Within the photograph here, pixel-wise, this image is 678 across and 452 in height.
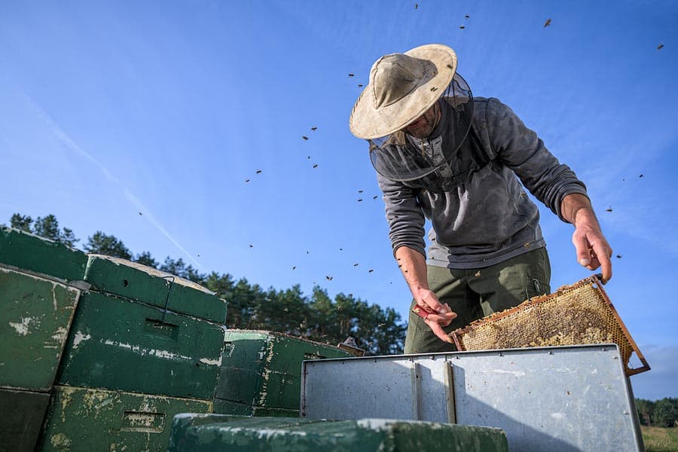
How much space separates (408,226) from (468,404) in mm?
1451

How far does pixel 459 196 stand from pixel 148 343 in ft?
6.49

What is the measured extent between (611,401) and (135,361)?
2167 mm

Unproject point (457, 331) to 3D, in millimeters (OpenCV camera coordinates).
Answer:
(581, 518, 2182)

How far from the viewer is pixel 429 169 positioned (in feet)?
8.66

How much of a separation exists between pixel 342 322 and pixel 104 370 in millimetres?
31584

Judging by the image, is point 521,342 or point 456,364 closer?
point 456,364

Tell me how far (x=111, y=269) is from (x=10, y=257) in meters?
0.46

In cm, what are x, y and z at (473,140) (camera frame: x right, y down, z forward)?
(79, -51, 263)

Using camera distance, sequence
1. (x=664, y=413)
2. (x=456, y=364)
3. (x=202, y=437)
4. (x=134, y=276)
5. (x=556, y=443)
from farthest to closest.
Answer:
(x=664, y=413)
(x=134, y=276)
(x=456, y=364)
(x=556, y=443)
(x=202, y=437)

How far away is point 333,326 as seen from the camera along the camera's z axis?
32719 millimetres

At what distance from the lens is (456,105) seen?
2.55 meters

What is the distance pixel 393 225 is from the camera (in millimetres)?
2988

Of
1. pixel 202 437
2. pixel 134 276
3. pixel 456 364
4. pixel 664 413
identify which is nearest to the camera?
pixel 202 437

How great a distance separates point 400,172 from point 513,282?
929mm

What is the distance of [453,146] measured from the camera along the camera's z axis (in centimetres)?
254

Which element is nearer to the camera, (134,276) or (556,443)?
(556,443)

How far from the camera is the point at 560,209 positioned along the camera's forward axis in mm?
2320

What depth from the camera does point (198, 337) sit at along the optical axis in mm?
2701

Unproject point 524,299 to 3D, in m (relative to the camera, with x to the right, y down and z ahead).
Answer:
(1.01, 0.40, 2.43)

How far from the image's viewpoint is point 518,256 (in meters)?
2.57

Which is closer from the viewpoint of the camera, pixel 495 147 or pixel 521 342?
pixel 521 342

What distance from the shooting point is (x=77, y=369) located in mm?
2135
